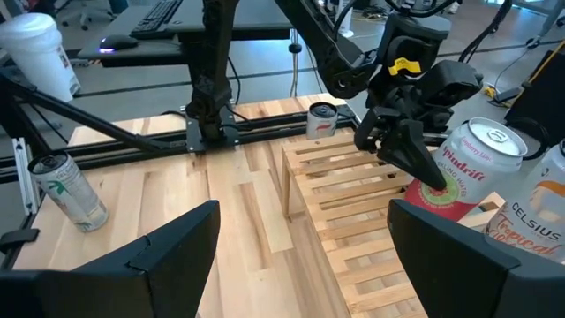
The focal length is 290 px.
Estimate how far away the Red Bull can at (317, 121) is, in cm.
55.0
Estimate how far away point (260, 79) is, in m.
2.71
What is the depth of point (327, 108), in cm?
55.3
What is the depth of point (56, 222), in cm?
53.9
